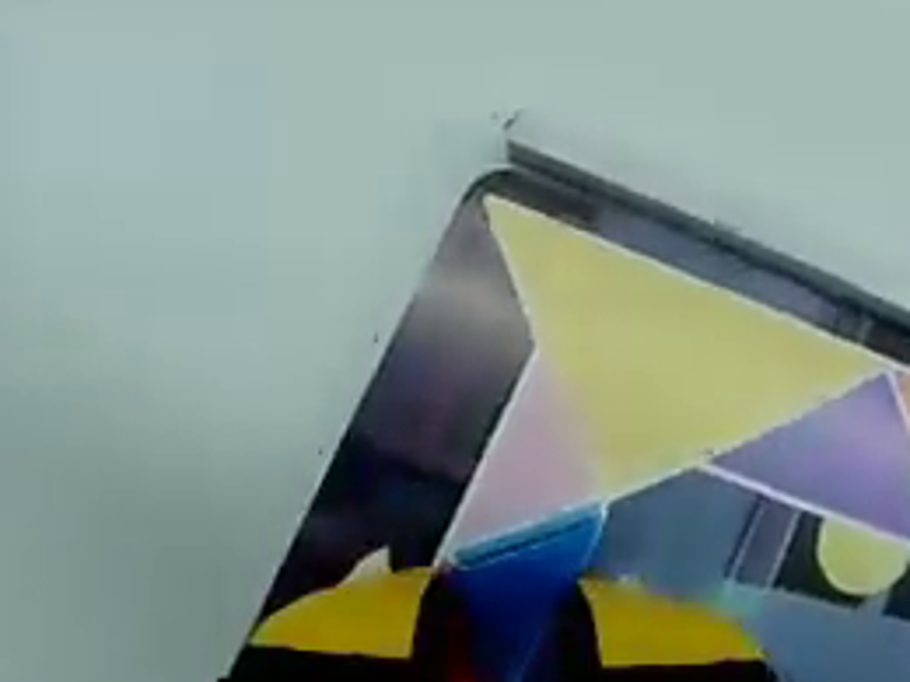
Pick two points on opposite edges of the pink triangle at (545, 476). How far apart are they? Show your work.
Actual span ≈ 2.1 cm
Opposite edges: (488, 448), (589, 498)
Span in pixels = √((589 - 488)² + (498 - 448)²) = 113 px
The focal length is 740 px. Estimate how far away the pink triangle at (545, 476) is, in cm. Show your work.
Distance = focal length × actual span / span in pixels = 740 × 2.1 / 113 = 13.8 cm
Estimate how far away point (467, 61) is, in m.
0.18
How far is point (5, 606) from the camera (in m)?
0.14
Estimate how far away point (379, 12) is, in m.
0.18
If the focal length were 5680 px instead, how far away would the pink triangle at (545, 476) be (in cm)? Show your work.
Distance = focal length × actual span / span in pixels = 5680 × 2.1 / 113 = 105.6 cm
